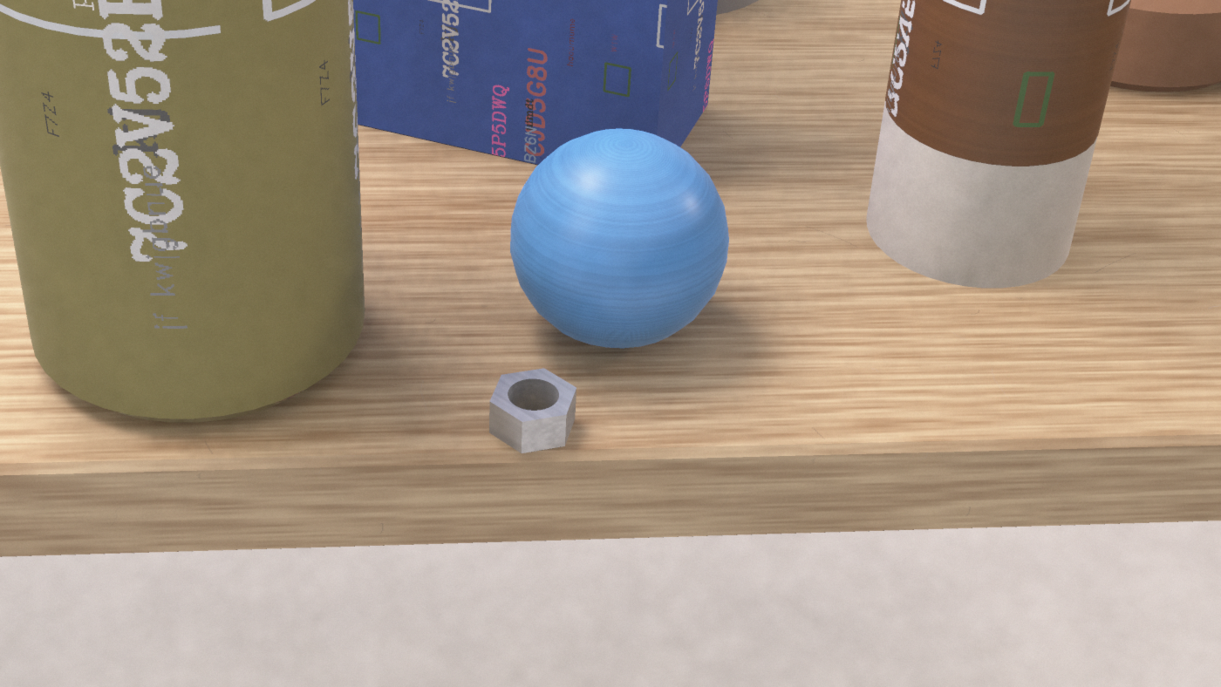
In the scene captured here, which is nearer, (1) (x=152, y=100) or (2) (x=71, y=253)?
(1) (x=152, y=100)

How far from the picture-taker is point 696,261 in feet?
1.442

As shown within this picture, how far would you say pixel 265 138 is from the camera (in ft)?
1.284

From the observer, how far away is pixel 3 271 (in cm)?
48.3

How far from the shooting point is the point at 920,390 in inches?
18.15

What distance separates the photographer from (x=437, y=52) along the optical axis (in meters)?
0.531

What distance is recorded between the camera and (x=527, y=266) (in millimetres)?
445

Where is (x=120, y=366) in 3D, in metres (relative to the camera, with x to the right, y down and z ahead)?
(-0.116, 0.005, 0.418)

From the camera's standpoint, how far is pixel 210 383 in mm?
422

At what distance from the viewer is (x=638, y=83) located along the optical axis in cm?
51.4

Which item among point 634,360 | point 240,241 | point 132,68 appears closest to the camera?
point 132,68

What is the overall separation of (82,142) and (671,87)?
19.7cm

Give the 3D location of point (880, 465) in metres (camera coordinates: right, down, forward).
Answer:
(0.068, 0.031, 0.445)

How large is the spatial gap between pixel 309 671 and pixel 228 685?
0.228 feet

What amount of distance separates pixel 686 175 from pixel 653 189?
0.012 m

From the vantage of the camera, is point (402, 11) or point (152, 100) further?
point (402, 11)

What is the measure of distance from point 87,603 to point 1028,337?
1289mm
